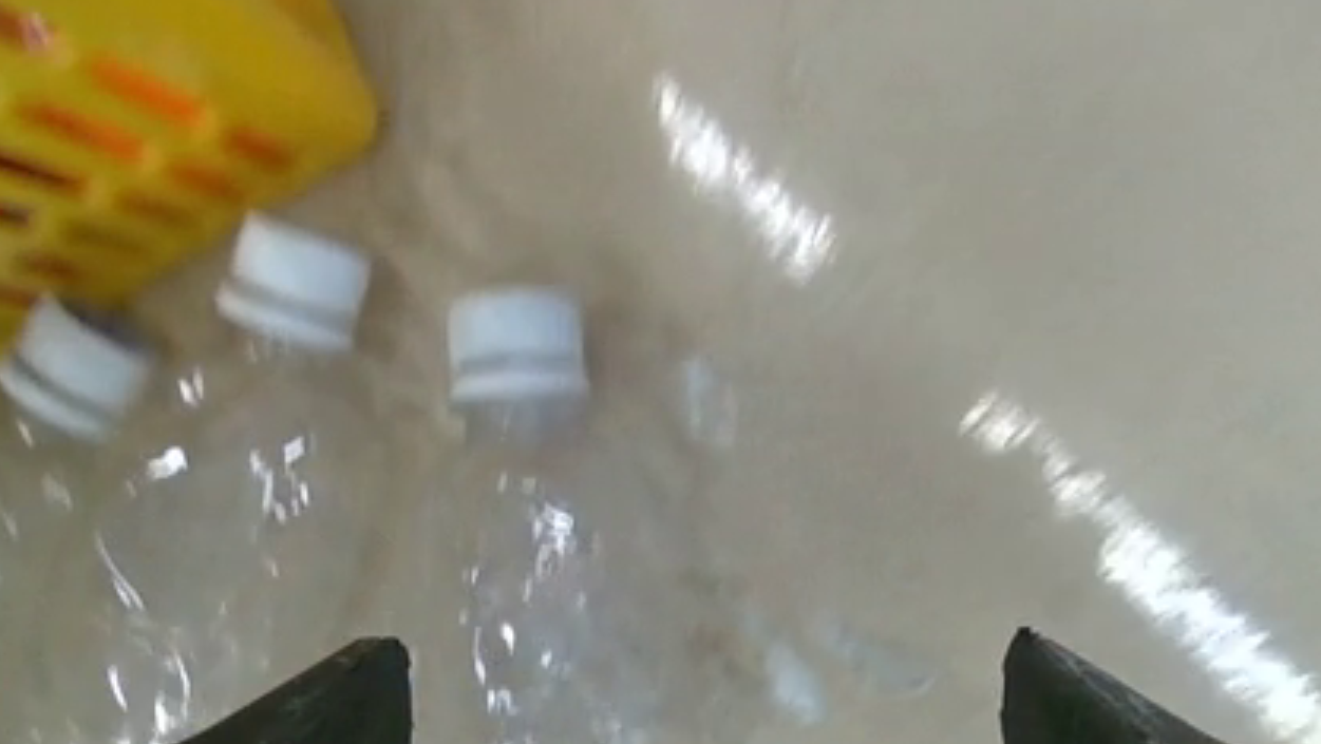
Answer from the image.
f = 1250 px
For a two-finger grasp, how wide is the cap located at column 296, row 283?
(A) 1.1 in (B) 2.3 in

A

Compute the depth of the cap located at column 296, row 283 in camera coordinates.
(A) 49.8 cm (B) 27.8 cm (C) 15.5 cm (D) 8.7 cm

B

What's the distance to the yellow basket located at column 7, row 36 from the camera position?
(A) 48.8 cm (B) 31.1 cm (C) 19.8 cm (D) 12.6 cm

C

